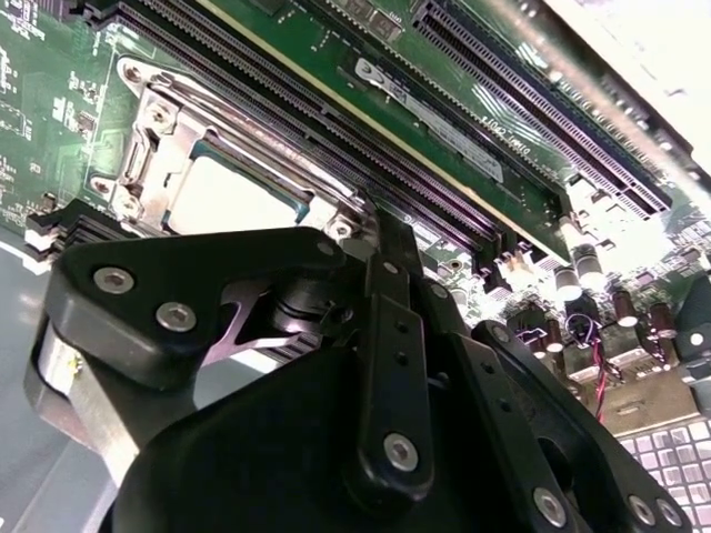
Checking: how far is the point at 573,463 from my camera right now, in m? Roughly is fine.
0.09 m
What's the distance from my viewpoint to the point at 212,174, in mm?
148 mm
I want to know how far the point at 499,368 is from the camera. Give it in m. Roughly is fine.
0.09 m
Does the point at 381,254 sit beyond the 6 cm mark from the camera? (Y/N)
Y
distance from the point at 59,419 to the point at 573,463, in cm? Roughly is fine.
10 cm
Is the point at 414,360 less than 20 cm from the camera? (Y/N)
Y
